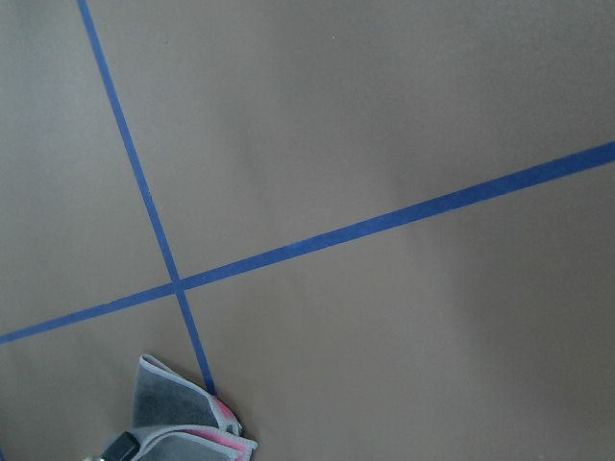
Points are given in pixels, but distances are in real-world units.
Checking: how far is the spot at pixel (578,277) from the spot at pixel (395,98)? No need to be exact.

15 centimeters.

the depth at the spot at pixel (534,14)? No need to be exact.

24 centimeters.

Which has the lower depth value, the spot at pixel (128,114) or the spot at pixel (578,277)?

The spot at pixel (578,277).

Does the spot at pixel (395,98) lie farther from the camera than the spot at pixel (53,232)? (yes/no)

No.

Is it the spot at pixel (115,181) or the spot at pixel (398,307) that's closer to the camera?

The spot at pixel (398,307).

